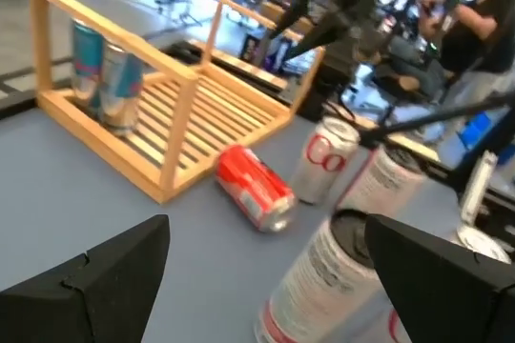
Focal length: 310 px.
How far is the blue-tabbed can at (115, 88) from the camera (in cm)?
37.4
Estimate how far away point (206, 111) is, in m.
0.561
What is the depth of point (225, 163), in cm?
38.8
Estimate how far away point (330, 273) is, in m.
0.204
